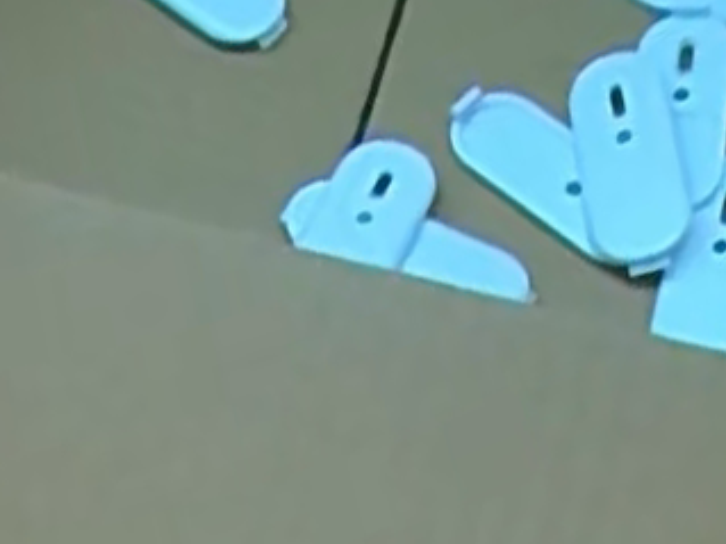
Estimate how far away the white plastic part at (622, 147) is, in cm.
29.9
